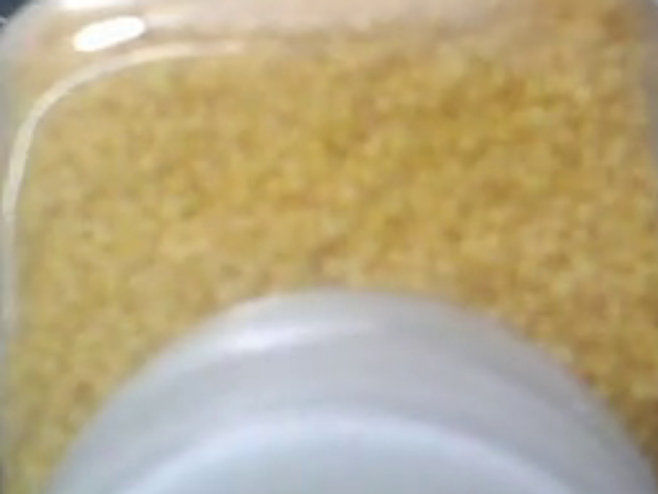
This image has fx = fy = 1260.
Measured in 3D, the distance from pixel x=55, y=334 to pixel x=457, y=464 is 3.5 centimeters.
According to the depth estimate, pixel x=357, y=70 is 8.9 centimeters from the camera.
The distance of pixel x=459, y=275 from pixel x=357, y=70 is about 1.6 centimeters.
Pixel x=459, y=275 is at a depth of 8.9 centimeters.
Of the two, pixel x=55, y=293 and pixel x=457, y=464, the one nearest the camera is pixel x=457, y=464.
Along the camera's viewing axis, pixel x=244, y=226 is 8.9 centimeters out.
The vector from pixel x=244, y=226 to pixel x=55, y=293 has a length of 1.5 centimeters.
